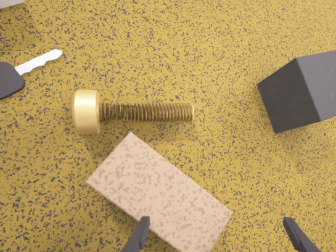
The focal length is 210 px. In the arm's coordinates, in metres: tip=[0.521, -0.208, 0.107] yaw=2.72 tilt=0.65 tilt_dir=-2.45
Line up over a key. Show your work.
Key: pixel (15, 75)
Where the gripper would land, going straight down: (204, 213)
Offset right in the picture ~ -0.125 m
Offset up in the picture ~ 0.091 m
Picture right, in the arm's axes = (cos(yaw), sin(yaw)) = (cos(2.72), sin(2.72)) = (-0.912, 0.409)
Picture up, in the arm's axes = (-sin(yaw), cos(yaw)) = (-0.409, -0.912)
Move = offset right * picture right + offset up * picture up = -0.125 * (-0.912, 0.409) + 0.091 * (-0.409, -0.912) = (0.077, -0.134) m
New position = tip + move = (0.521, -0.208) + (0.077, -0.134) = (0.598, -0.342) m
Distance to move = sqrt(0.077**2 + (-0.134)**2) = 0.155 m
Lined up to begin with (within 0.02 m)? 0.155 >= 0.02, so no
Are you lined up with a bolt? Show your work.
Bolt: pixel (98, 111)
Where the gripper would land, going straight down: (204, 213)
Offset right in the picture ~ -0.066 m
Offset up in the picture ~ 0.065 m
Picture right, in the arm's axes = (cos(yaw), sin(yaw)) = (cos(2.72), sin(2.72)) = (-0.912, 0.409)
Picture up, in the arm's axes = (-sin(yaw), cos(yaw)) = (-0.409, -0.912)
Move = offset right * picture right + offset up * picture up = -0.066 * (-0.912, 0.409) + 0.065 * (-0.409, -0.912) = (0.034, -0.086) m
New position = tip + move = (0.521, -0.208) + (0.034, -0.086) = (0.555, -0.294) m
Distance to move = sqrt(0.034**2 + (-0.086)**2) = 0.092 m
Lined up (within 0.02 m)? 0.092 >= 0.02, so no
